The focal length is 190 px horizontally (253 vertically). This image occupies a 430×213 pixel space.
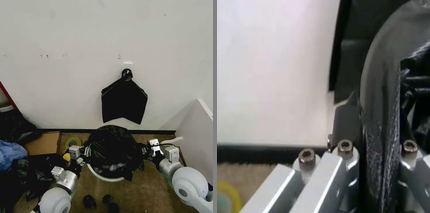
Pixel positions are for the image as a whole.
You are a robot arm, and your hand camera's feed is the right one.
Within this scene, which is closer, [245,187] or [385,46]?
[385,46]

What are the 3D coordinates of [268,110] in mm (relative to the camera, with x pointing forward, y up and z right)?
(483, -7, -131)

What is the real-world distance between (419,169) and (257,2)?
380 mm

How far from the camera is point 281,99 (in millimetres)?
474

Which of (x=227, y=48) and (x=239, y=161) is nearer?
(x=227, y=48)

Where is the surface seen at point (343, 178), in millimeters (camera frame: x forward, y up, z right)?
(82, -23, 9)

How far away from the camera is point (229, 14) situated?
378 millimetres

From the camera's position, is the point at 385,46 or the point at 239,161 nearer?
the point at 385,46

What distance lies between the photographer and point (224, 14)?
37.8cm

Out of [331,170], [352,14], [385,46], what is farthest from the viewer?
[352,14]

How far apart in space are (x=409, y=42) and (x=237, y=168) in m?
0.518

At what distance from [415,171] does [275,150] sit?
0.492 m

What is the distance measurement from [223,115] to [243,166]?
12.0 centimetres

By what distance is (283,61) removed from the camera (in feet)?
1.419

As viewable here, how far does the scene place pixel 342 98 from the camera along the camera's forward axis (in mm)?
439

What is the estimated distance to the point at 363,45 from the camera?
1.313 ft

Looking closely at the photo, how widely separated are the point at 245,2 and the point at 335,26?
17.8 cm

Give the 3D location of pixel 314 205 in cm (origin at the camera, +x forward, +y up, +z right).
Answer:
(6.4, -2.5, -0.3)

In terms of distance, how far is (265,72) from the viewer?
439 millimetres

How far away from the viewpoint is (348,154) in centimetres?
8.8

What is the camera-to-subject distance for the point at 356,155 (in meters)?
0.089

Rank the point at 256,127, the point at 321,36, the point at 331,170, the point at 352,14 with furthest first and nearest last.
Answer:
the point at 256,127 → the point at 321,36 → the point at 352,14 → the point at 331,170

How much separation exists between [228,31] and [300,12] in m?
0.140
